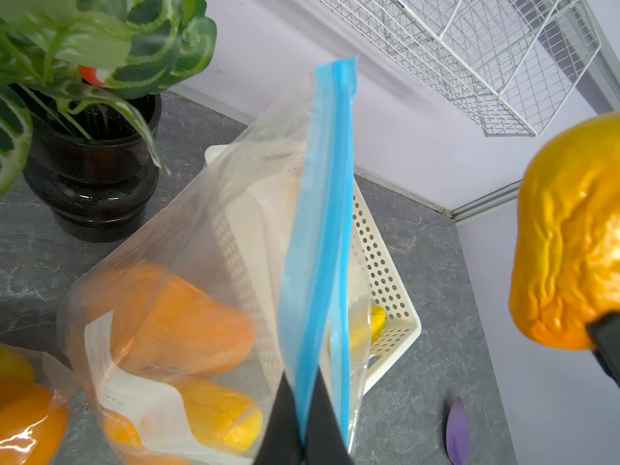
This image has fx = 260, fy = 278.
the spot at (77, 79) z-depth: 11.3 cm.
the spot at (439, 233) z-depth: 76.4 cm.
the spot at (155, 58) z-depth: 12.4 cm.
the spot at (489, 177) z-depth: 73.5 cm.
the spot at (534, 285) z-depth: 13.0 cm.
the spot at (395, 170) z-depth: 68.4 cm.
